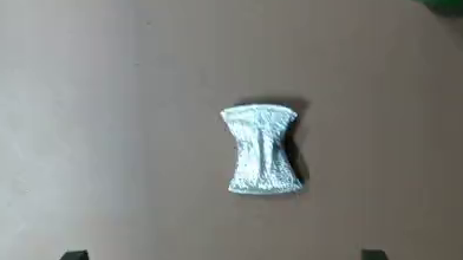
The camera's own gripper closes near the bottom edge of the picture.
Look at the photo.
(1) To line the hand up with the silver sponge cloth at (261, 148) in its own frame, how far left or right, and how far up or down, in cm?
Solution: 1.6 centimetres to the right, 6.0 centimetres down
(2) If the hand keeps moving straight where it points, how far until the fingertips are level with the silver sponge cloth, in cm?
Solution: 41.7 centimetres
